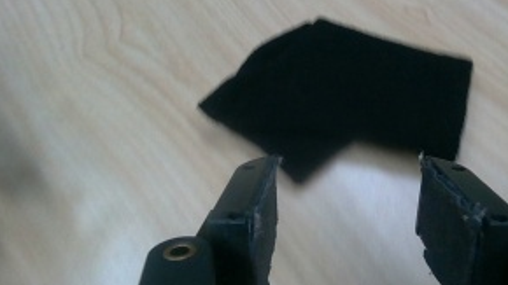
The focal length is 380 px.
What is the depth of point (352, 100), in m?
0.200
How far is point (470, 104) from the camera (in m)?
0.217
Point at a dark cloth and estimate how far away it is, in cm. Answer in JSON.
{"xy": [331, 88], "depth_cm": 20.3}
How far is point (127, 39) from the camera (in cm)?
25.3
